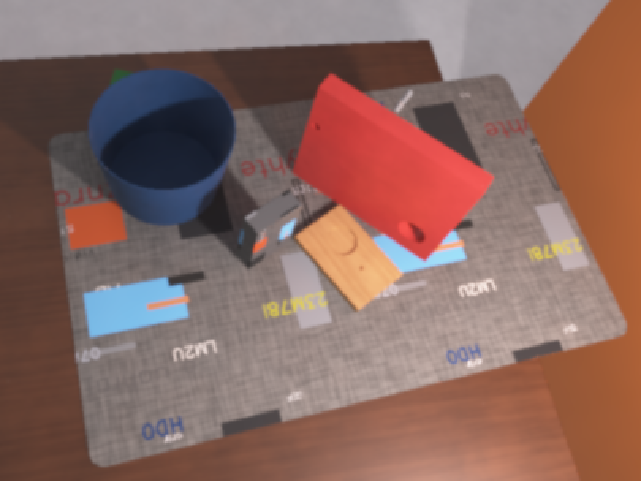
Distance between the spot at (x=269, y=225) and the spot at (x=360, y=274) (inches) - 6 inches
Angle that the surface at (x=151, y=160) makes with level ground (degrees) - 0 degrees
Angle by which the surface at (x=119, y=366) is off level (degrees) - 0 degrees
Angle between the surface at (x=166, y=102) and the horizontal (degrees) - 83 degrees
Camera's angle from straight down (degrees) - 27 degrees
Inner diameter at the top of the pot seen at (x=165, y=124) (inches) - 7 inches
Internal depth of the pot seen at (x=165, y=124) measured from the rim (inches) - 5 inches
